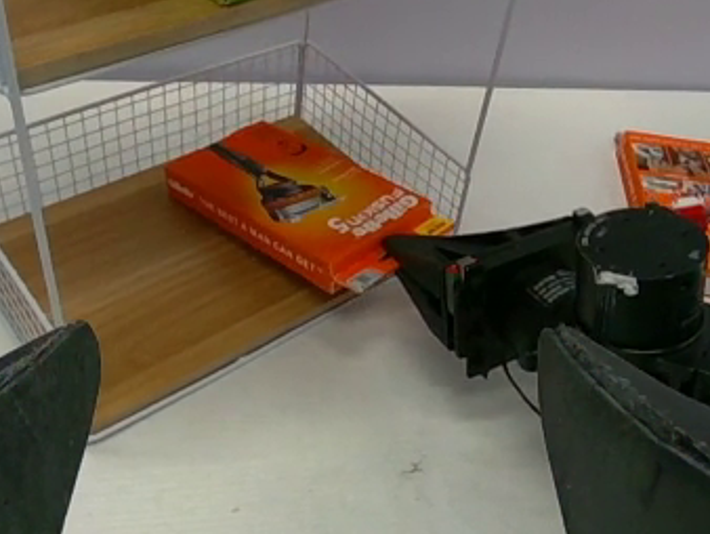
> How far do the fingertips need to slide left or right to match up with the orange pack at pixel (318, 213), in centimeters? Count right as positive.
-2.0
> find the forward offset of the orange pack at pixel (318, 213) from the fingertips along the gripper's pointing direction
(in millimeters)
292
